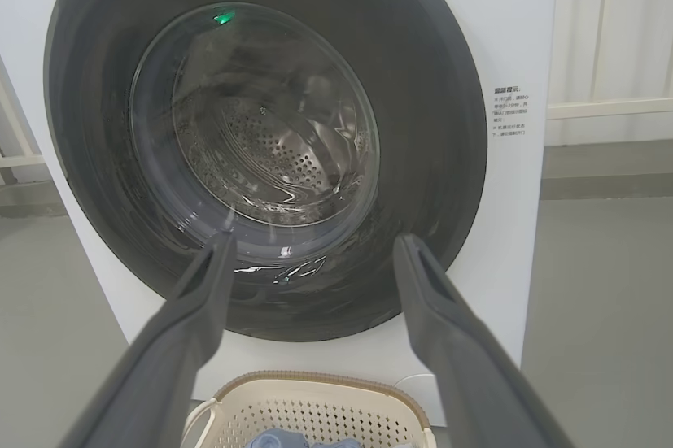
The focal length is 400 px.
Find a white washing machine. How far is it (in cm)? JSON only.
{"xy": [273, 43], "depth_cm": 41.5}
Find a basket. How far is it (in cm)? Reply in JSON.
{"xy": [334, 409], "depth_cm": 57.5}
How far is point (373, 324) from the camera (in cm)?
47.0
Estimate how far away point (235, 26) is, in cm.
40.8
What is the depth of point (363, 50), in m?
0.355
